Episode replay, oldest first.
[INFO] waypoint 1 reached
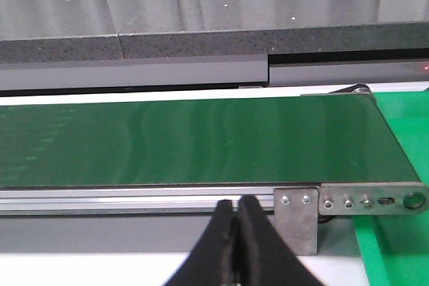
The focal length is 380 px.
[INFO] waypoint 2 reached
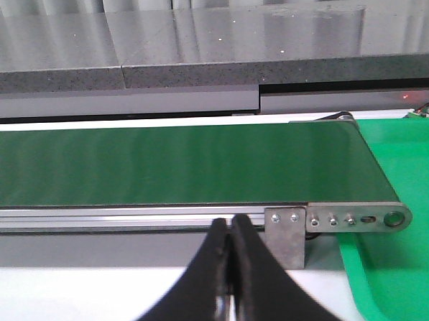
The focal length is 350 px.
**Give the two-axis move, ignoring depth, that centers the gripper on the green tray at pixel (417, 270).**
157 mm to the right and 135 mm down should do it.

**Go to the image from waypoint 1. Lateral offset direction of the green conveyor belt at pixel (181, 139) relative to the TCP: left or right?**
For the green conveyor belt at pixel (181, 139), it's left.

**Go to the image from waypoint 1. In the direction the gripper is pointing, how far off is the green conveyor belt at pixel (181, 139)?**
Approximately 229 mm.

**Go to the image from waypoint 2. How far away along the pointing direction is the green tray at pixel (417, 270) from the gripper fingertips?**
I'd say 152 mm.

